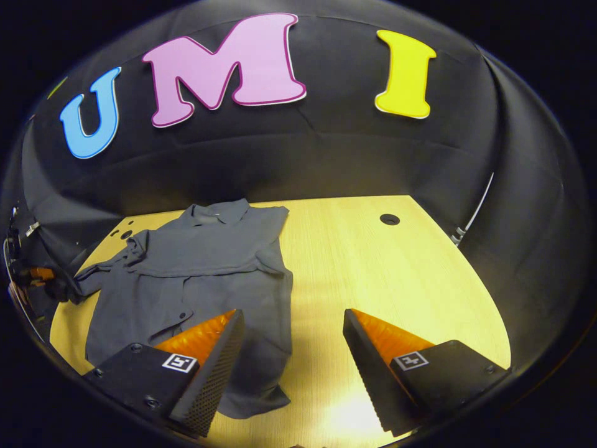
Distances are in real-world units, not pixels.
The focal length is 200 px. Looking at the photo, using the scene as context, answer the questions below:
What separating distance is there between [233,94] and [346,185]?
1.344 feet

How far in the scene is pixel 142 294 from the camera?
0.299 meters

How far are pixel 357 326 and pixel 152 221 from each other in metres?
0.720

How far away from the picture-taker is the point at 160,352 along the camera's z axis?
59 mm

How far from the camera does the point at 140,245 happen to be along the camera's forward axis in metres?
0.420

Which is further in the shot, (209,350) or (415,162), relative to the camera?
(415,162)

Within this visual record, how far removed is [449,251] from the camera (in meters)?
0.367

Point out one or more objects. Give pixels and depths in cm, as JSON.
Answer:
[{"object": "wooden desk", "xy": [390, 268], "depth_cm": 35.6}, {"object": "grey garment", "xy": [204, 274], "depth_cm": 35.2}]

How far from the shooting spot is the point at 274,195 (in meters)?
0.588

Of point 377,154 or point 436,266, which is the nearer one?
point 436,266

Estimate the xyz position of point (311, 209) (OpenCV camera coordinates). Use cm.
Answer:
(3.6, -4.7, 56.5)

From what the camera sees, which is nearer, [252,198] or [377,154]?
[377,154]

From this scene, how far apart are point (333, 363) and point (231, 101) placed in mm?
568

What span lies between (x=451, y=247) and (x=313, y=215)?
1.251 feet

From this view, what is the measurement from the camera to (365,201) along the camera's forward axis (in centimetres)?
58.2

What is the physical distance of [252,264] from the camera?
374 mm

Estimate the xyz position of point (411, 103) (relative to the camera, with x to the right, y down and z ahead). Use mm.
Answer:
(284, -340, 348)

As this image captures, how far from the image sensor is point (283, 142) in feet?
1.439
